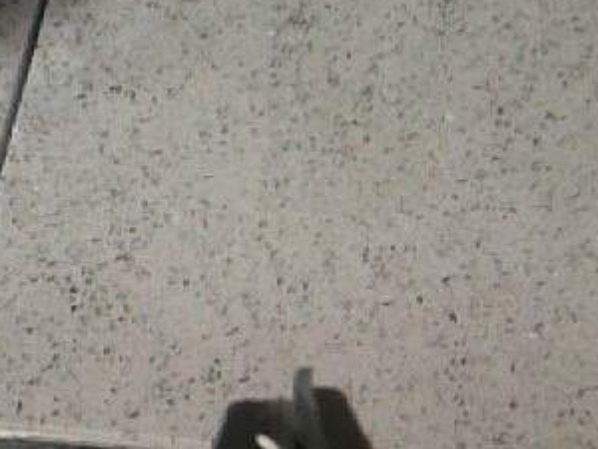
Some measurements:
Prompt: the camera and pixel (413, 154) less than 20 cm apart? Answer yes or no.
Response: no

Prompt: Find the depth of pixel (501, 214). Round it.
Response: Roughly 29 cm.

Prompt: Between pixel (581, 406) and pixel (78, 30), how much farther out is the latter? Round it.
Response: The gap is 5 cm.

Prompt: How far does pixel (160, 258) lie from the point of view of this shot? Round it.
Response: I'd estimate 28 cm.

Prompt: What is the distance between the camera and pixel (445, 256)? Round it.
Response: Roughly 28 cm from the viewpoint.

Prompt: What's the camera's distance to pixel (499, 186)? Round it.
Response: Looks like 29 cm.

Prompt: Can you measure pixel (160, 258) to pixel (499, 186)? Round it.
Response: About 10 cm.

